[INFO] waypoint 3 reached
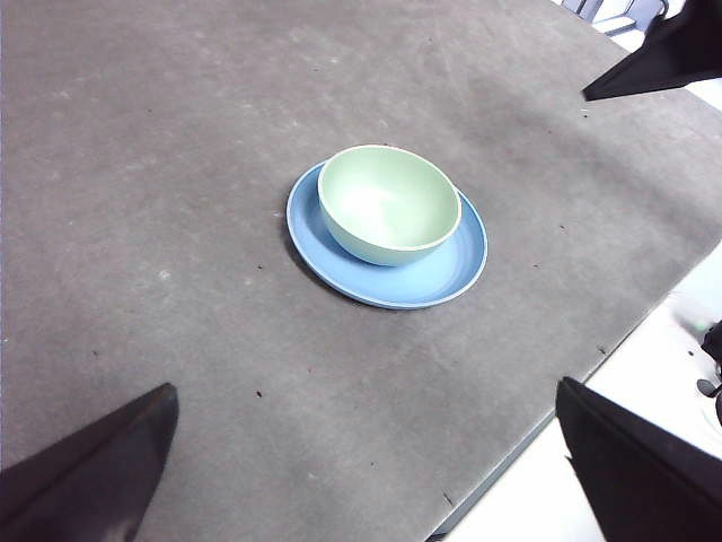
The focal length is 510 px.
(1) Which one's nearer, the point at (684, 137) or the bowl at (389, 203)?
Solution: the bowl at (389, 203)
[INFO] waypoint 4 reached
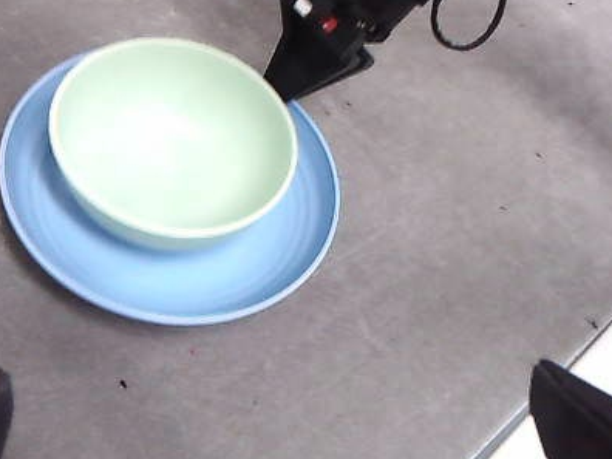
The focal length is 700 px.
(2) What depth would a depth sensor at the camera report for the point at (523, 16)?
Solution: about 28.4 inches
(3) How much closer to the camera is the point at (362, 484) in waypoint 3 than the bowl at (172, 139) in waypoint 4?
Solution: 3.8 inches
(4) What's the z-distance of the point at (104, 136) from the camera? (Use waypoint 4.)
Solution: about 17.2 inches
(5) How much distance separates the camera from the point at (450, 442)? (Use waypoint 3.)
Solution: about 15.7 inches
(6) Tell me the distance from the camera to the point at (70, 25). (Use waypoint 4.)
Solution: about 21.6 inches
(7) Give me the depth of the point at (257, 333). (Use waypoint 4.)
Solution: about 16.6 inches
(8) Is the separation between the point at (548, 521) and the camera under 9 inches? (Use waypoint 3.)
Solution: nope
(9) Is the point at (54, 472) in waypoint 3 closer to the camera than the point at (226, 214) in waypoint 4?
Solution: yep
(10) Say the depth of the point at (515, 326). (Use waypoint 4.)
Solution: about 18.8 inches
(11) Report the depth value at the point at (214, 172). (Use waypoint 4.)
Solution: about 17.9 inches
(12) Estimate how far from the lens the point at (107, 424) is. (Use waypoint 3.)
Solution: about 3.9 inches
